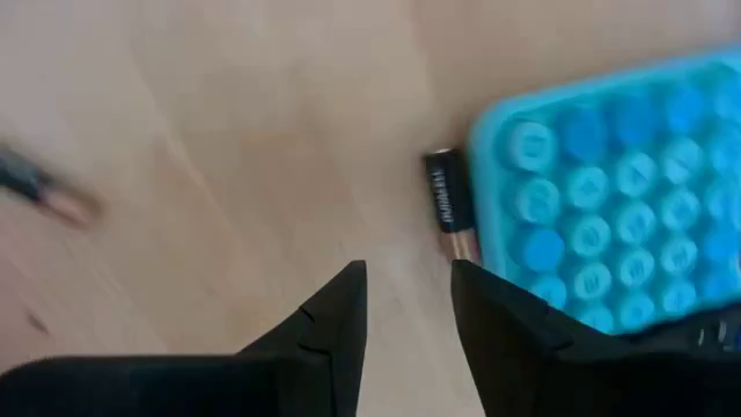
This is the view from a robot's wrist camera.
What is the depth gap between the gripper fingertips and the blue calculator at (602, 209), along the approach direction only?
In the pointing direction, the distance still to close between the jaws and the blue calculator at (602, 209) is 0.030 metres.

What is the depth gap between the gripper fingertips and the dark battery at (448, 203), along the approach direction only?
In the pointing direction, the distance still to close between the jaws and the dark battery at (448, 203) is 0.038 metres.

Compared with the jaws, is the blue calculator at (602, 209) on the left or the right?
The side of the gripper that the blue calculator at (602, 209) is on is the right.

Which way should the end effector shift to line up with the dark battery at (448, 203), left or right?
From the hand's current position, the dark battery at (448, 203) is to the right.

